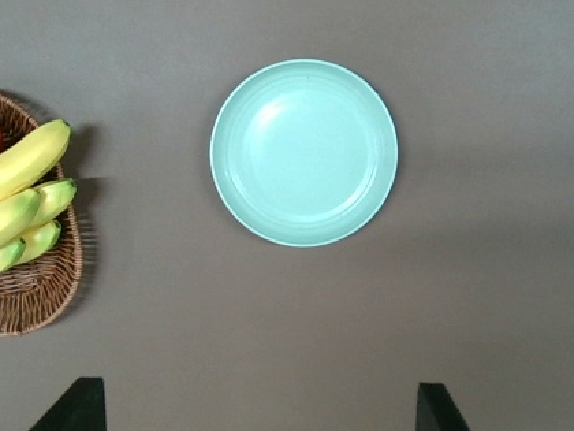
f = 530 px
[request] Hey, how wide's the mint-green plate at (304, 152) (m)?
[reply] 0.200 metres
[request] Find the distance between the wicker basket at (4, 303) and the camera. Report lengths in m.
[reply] 0.612 metres
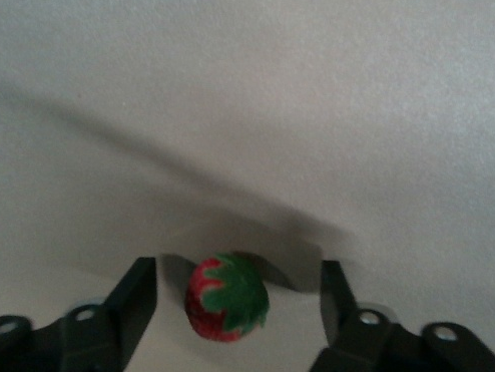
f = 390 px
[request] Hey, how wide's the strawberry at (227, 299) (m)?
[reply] 0.030 metres
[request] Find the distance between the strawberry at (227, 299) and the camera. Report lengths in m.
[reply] 0.136 metres
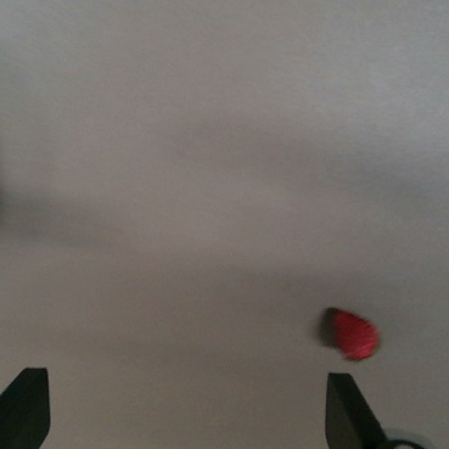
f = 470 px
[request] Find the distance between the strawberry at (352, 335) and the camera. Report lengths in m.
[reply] 0.334 metres
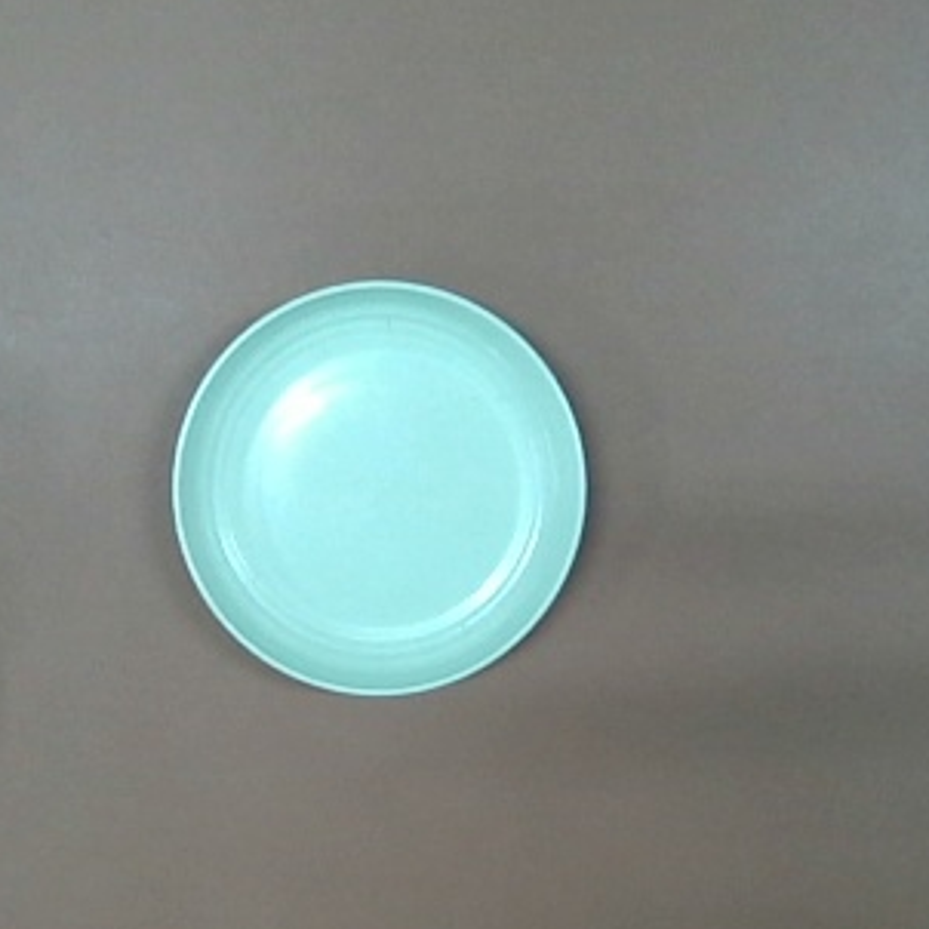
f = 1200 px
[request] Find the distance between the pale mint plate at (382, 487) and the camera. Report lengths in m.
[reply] 0.591 metres
